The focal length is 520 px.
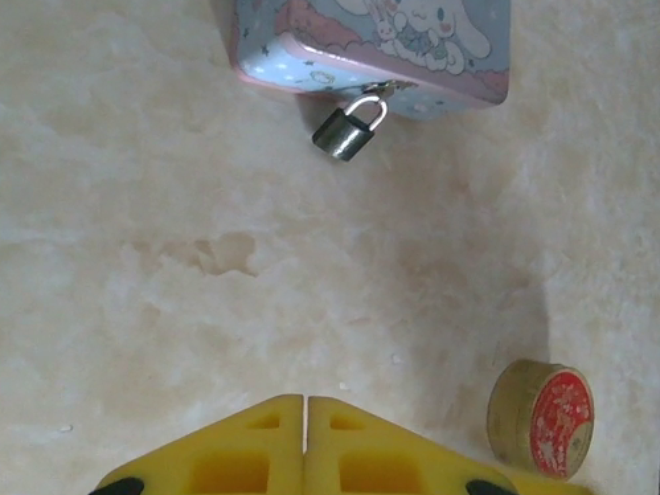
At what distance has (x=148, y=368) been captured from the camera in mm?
289

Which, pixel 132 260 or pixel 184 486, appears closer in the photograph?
pixel 184 486

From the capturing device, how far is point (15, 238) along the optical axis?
0.818 ft

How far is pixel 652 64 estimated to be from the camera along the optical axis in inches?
24.96

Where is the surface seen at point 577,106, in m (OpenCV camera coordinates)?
(0.252, -0.144, 0.539)

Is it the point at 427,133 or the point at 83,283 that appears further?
the point at 427,133

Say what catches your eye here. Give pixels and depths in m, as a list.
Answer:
- padlock [348, 130]: 0.338 m
- table [85, 244]: 0.269 m
- blue tin [374, 4]: 0.286 m

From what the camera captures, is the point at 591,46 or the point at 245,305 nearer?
the point at 245,305

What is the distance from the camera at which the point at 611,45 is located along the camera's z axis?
579mm

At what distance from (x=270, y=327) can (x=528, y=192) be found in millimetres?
290

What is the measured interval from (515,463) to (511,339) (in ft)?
0.34

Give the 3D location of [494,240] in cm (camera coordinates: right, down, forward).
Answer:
(14.3, -0.7, 46.3)

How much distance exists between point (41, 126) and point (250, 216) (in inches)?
5.01

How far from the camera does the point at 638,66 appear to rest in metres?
0.61

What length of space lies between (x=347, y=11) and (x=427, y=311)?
236 mm

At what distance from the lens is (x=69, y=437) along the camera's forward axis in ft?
0.87

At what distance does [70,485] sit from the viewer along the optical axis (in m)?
0.27

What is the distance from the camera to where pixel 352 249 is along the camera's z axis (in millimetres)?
372
